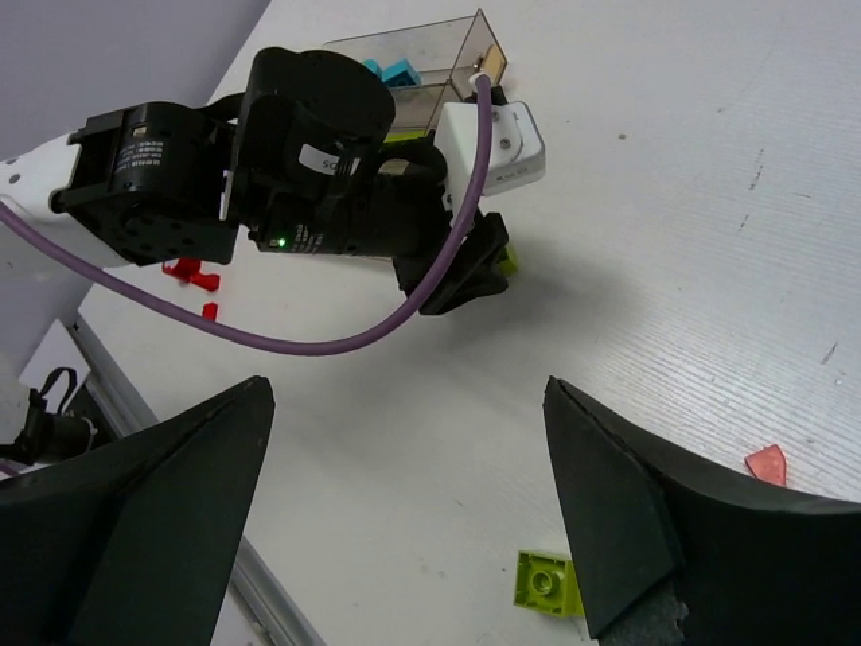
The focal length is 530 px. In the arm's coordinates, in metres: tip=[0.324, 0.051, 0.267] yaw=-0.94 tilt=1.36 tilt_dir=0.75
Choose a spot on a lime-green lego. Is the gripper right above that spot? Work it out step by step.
Lime-green lego: at (548, 591)
Spot straight below the gripper: (609, 499)
Offset right in the image ≈ -0.035 m
Offset up in the image ≈ -0.055 m
Image right, in the arm's axes = (cos(yaw), sin(yaw)) = (cos(-0.94), sin(-0.94)) = (0.590, -0.808)
Image up, in the arm's axes = (-sin(yaw), cos(yaw)) = (0.808, 0.590)
Move = offset right × image right + offset up × image up = -0.035 × (0.590, -0.808) + (-0.055) × (0.808, 0.590) = (-0.065, -0.004) m
New position = tip + move = (0.324, 0.051) + (-0.065, -0.004) = (0.259, 0.047) m
Length of the move = √((-0.065)² + (-0.004)²) = 0.065 m
Lined up (within 0.02 m)? 0.065 ≥ 0.02, so no
